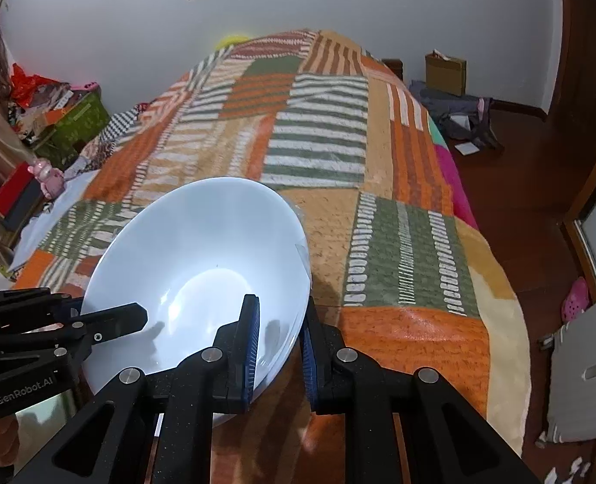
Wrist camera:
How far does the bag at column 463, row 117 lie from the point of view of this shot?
about 101.6 centimetres
